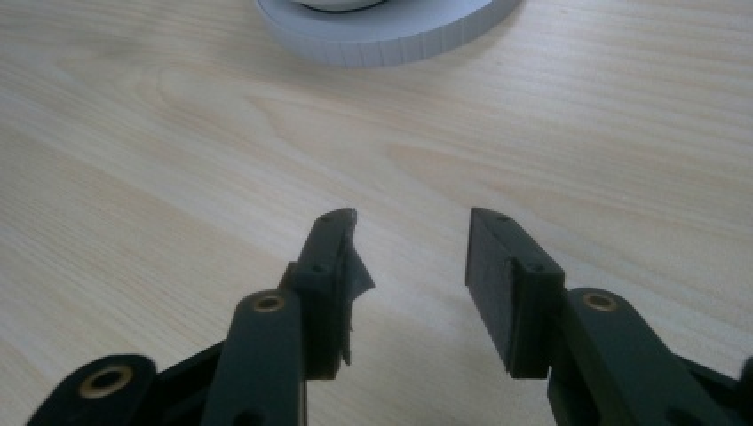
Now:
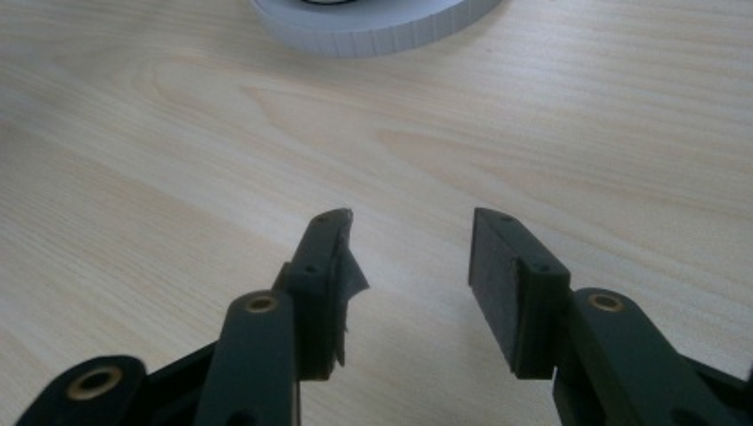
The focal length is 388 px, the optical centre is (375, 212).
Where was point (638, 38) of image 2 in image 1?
[650, 53]
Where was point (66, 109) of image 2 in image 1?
[70, 114]
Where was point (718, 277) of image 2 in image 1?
[731, 306]
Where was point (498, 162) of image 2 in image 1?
[507, 180]
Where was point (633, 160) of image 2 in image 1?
[644, 181]
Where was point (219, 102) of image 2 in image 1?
[224, 110]
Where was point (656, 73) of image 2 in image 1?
[668, 91]
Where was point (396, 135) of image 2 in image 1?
[404, 150]
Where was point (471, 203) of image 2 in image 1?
hidden
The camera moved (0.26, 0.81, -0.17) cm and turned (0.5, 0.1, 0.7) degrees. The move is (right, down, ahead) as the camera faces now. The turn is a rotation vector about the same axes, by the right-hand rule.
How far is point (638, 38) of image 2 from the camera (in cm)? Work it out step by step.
Same point in image 1: (650, 53)
Lens distortion: small
Corrected for the turn = (650, 53) rotated by (-0.5, -0.1, -0.7) degrees = (646, 54)
Parallax in y = 54 − 38 = 16 px
Pixels from centre = 54 − 212 = -158 px
Depth = (focal length × move down − pixels from centre × move ahead) ÷ parallax = (388 × 0.81 − (-158) × (-0.17)) ÷ 16 = (314.28 − 26.86) ÷ 16 = 287.42 ÷ 16 = 18.0 cm
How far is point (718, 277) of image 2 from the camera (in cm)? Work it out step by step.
Same point in image 1: (731, 306)
Lens distortion: small
Corrected for the turn = (731, 306) rotated by (-0.5, -0.1, -0.7) degrees = (732, 305)
Parallax in y = 305 − 277 = 28 px
Pixels from centre = 305 − 212 = 93 px
Depth = (focal length × move down − pixels from centre × move ahead) ÷ parallax = (388 × 0.81 − 93 × (-0.17)) ÷ 28 = (314.28 − (-15.81)) ÷ 28 = 330.09 ÷ 28 = 11.8 cm
